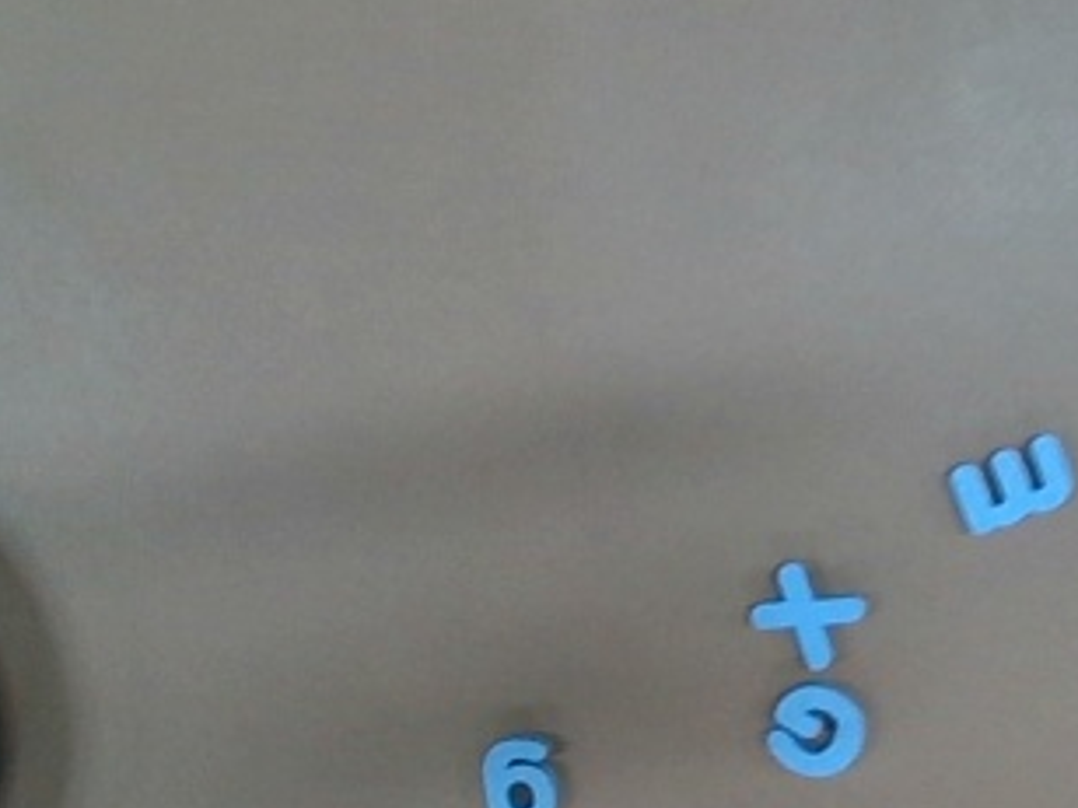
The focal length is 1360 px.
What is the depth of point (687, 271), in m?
0.445
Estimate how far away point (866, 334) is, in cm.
44.4
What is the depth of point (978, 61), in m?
0.429
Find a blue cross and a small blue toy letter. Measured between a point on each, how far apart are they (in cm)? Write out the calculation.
Blue cross: at (799, 613), depth ≈ 45.3 cm
Small blue toy letter: at (999, 494), depth ≈ 44.7 cm
Offset across the image ≈ 7.7 cm
Depth offset = 45.3 − 44.7 = 0.6 cm
Straight-line distance = √(offset across the image² + depth offset²) = √(7.7² + 0.6²) = 7.7 cm
